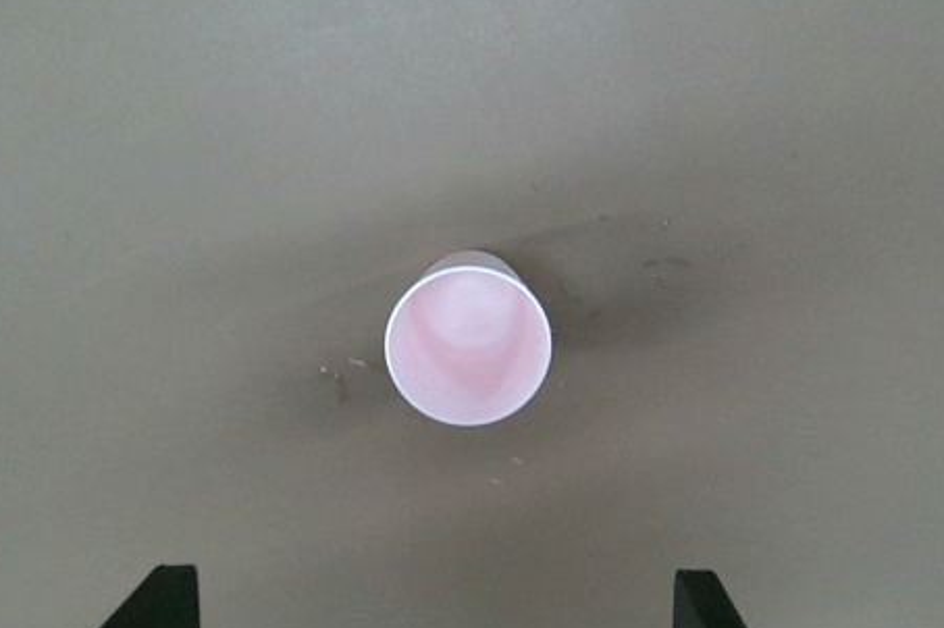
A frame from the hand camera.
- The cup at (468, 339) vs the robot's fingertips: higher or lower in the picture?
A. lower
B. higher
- B
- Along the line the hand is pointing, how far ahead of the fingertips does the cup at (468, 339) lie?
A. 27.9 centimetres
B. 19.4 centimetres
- A
